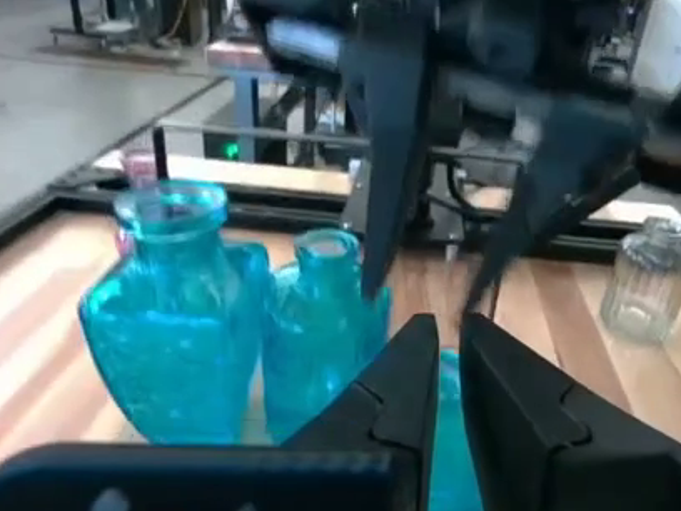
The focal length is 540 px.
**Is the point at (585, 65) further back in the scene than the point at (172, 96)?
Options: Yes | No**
No

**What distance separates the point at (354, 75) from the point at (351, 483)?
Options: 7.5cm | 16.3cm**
16.3cm

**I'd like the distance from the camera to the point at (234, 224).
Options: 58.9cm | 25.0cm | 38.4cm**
58.9cm

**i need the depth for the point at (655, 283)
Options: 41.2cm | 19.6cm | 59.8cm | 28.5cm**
41.2cm

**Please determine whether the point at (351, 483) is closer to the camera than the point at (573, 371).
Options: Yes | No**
Yes

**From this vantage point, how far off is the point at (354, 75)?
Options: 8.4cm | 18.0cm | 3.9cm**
18.0cm

